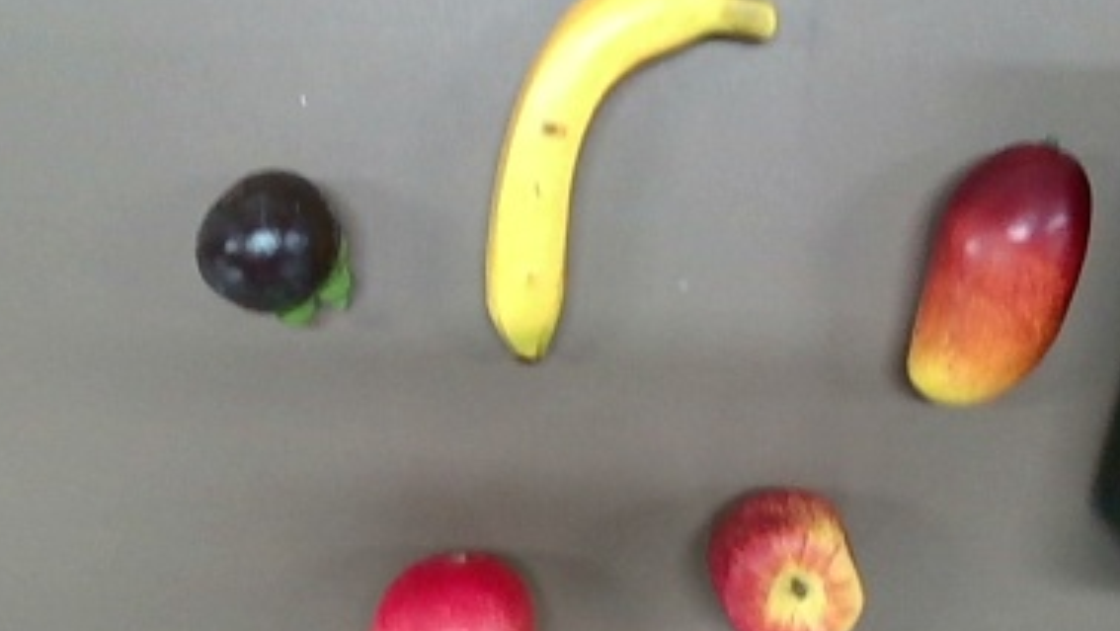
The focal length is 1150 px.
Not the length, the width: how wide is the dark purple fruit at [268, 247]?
0.06 m

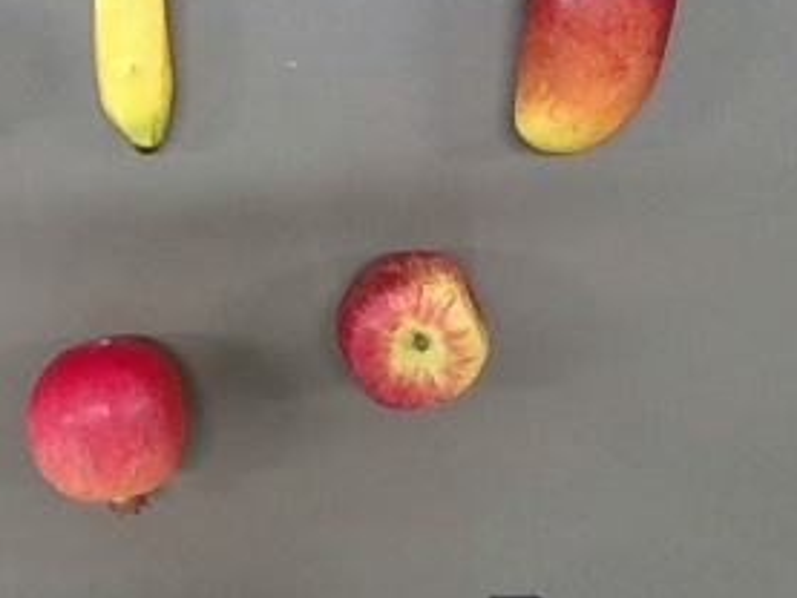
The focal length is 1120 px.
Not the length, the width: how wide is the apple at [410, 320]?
0.06 m

